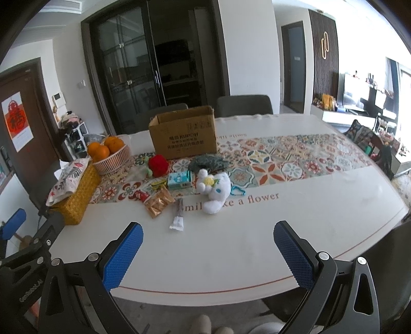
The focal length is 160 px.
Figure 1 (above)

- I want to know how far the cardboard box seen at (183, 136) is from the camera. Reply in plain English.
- The camera is 0.547 metres from the cardboard box seen at (183, 136).
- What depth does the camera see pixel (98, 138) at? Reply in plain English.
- Its depth is about 1.606 metres.
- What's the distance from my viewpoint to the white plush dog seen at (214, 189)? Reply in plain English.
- 0.392 metres.
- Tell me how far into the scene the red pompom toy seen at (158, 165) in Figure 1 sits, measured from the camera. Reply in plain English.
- Depth: 0.509 metres.
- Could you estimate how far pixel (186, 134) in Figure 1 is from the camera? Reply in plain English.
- 0.543 metres.
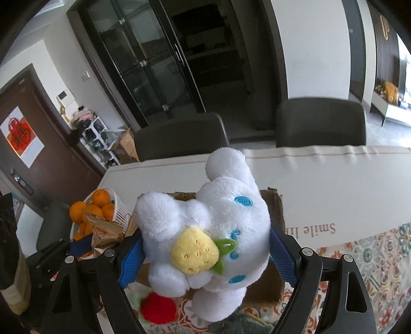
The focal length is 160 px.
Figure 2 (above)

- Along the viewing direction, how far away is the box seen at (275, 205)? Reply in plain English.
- It's about 0.203 metres away.
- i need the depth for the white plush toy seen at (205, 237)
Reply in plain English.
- About 0.080 metres from the camera.
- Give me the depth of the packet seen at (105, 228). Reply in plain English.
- Close to 0.121 metres.
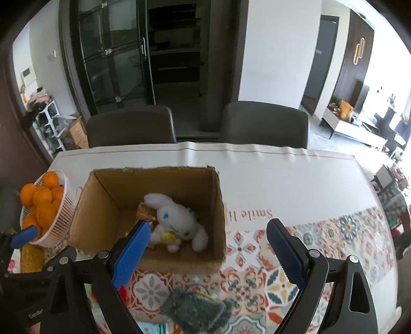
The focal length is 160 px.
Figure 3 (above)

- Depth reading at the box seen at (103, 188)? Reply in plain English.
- 0.276 metres.
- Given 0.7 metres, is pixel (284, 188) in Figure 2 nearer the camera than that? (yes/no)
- yes
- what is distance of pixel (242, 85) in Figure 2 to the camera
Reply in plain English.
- I'd say 2.551 metres.
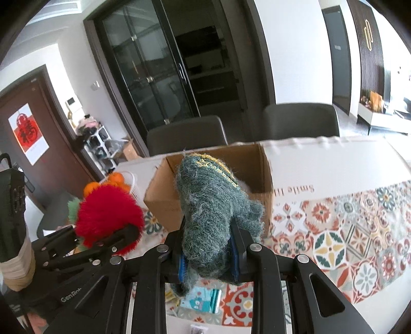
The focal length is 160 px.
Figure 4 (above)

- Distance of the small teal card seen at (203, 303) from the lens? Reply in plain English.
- The depth is 0.227 metres.
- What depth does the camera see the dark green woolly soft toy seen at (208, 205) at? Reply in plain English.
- Roughly 0.087 metres.
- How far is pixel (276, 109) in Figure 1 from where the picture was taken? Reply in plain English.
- 1.662 metres or so.
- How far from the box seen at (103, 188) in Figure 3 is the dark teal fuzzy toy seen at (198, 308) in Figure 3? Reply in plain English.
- The distance is about 0.298 metres.
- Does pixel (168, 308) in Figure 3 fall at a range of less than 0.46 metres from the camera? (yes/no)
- yes
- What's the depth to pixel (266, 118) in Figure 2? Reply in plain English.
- About 1.474 metres.
